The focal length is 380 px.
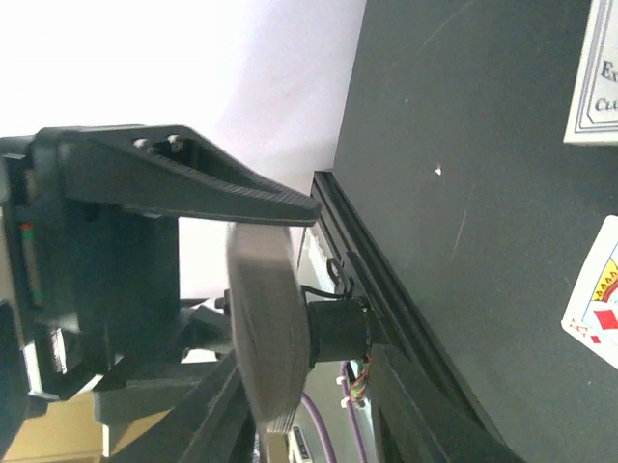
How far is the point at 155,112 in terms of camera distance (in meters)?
0.54

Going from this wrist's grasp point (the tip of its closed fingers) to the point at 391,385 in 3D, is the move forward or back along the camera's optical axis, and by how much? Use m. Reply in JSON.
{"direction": "back", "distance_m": 0.019}

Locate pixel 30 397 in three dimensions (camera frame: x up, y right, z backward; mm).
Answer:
(-61, -102, -139)

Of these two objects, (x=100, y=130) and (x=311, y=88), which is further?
(x=311, y=88)

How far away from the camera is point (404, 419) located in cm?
6.7

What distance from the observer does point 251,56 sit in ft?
1.72

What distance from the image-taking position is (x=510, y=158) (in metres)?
0.23

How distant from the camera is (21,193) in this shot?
0.12 metres

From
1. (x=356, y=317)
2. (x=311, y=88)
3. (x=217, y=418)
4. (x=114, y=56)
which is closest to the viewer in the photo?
(x=217, y=418)

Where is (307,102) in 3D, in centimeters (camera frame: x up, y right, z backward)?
(19.8, 0.4, -57.4)

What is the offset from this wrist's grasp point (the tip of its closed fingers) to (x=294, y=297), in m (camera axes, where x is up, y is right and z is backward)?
(0.016, -0.006, -0.007)

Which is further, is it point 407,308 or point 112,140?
point 407,308

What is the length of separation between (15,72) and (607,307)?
25.28 inches

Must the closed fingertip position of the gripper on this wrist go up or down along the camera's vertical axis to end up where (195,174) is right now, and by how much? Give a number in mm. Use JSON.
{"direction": "up", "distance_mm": 52}

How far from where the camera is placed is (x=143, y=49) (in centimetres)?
49.3

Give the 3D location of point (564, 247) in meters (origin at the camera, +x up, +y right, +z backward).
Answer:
(-0.008, 0.132, -0.191)

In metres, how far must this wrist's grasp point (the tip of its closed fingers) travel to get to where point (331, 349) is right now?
0.29

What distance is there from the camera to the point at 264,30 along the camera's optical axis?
50.9 cm

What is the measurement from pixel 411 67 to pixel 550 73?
159mm

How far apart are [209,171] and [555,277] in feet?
0.60

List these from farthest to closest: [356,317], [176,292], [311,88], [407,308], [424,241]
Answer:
[311,88], [356,317], [407,308], [424,241], [176,292]

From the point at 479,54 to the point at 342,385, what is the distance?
37.4 centimetres

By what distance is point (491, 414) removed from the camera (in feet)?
0.78

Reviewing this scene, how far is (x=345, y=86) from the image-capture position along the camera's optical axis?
0.57 meters

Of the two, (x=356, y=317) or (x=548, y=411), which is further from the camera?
(x=356, y=317)

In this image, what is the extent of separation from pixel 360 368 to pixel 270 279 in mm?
341

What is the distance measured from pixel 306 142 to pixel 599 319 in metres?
0.49
